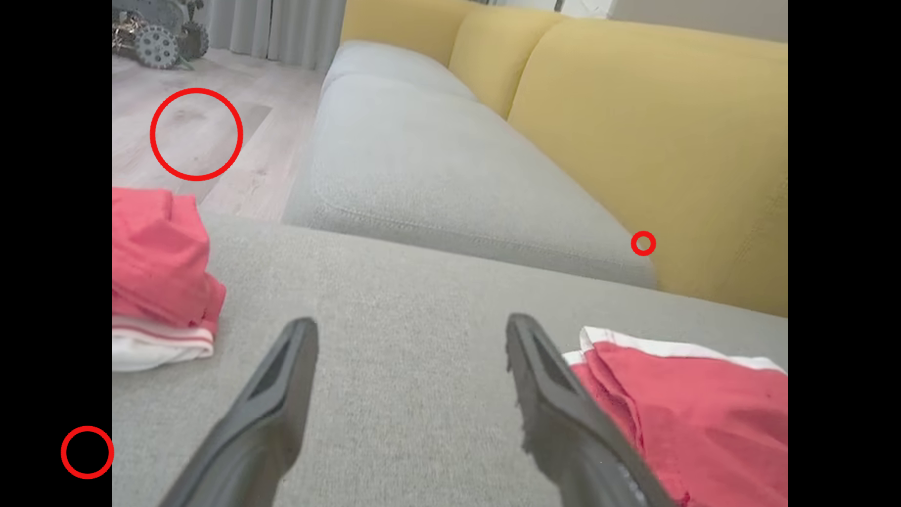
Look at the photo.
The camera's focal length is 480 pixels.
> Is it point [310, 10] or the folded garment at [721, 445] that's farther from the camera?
Point [310, 10]
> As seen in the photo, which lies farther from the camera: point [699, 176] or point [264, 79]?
Point [264, 79]
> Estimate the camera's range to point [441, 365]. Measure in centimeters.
30.9 cm
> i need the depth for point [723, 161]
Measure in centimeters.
74.7 cm
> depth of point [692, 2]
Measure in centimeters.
140.3 cm
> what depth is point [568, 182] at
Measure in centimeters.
96.6 cm
